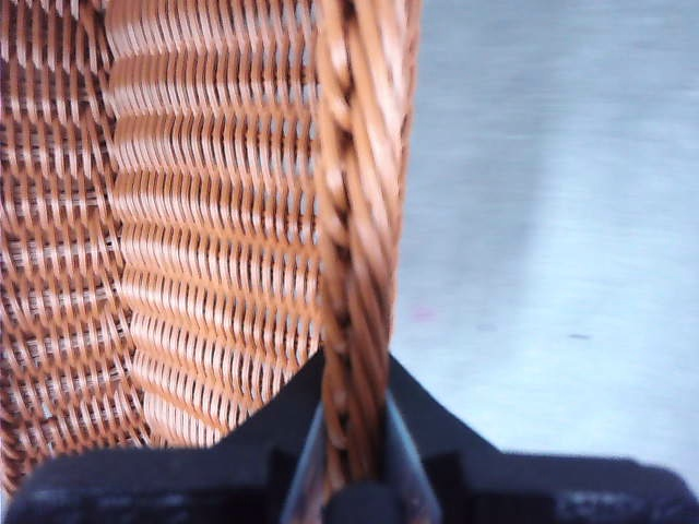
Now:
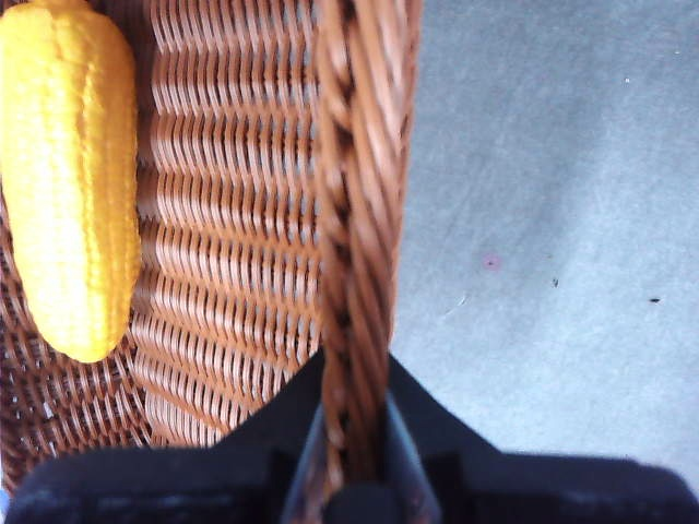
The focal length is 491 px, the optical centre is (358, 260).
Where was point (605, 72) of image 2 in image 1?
[505, 131]
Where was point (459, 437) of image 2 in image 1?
on the gripper
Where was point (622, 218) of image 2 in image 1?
[540, 261]
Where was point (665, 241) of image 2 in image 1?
[584, 278]
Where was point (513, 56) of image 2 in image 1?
[421, 124]
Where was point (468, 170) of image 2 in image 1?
hidden
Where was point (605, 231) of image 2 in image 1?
[527, 274]
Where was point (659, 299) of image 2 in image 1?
[588, 334]
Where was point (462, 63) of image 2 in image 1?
hidden
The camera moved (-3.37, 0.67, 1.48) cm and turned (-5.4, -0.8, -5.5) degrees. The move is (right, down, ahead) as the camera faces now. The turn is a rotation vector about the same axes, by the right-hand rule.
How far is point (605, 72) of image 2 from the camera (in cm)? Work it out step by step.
In image 1: (505, 131)
Lens distortion: small
Without the rotation = (505, 131) rotated by (5.4, 0.8, 5.5) degrees = (531, 95)
Disparity in x = 531 - 605 = -74 px
Pixels from centre = 531 - 358 = 173 px
Depth = (focal length * move right - pixels from centre * move ahead) / disparity = (491 * (-3.37) - 173 * 1.48) / (-74) = (-1654.67 - 256.04) / (-74) = -1910.71 / (-74) = 25.8 cm
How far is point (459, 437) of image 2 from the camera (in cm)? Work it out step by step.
In image 1: it moves with the camera, so can't triangulate
Estimated depth ~ 8.5 cm
